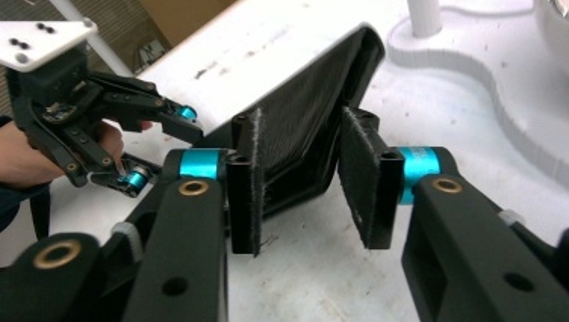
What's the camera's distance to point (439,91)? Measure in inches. 8.6 inches
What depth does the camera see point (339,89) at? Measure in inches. 5.7 inches
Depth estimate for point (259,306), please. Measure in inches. 6.8 inches
